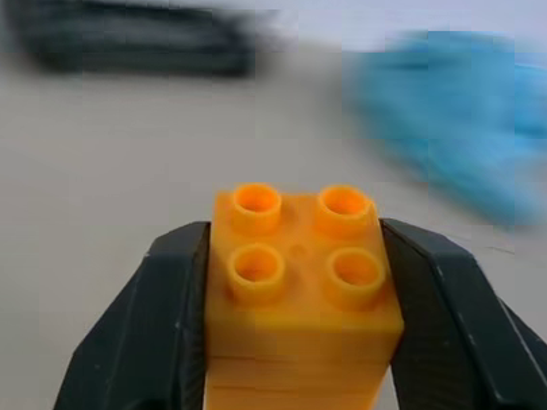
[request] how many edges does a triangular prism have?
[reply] A triangular prism has nine edges.
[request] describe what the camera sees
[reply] Two dark gripper fingers hold an orange-yellow studded toy brick over a pale surface, with a blurry black object and a blurry blue one in the background.
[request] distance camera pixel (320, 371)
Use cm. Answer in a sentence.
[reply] In this image, the depth of pixel (320, 371) is roughly 8.9 centimeters.
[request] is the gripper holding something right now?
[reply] yes, it is
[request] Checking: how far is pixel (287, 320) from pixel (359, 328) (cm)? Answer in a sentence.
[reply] Pixel (287, 320) and pixel (359, 328) sit about 1.1 centimeters from each other.
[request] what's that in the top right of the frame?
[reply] a blurry, crumpled-looking blue object
